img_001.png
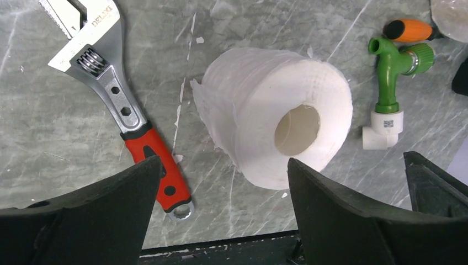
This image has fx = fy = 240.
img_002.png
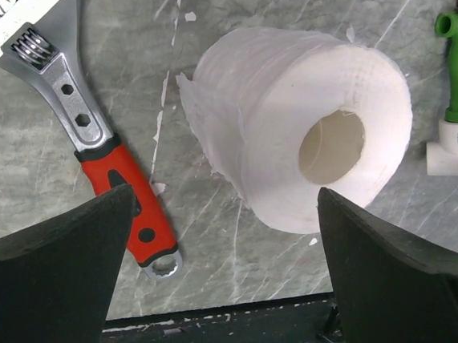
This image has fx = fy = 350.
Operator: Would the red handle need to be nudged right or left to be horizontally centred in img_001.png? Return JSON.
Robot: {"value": "right"}
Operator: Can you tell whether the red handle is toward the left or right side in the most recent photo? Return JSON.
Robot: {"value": "left"}
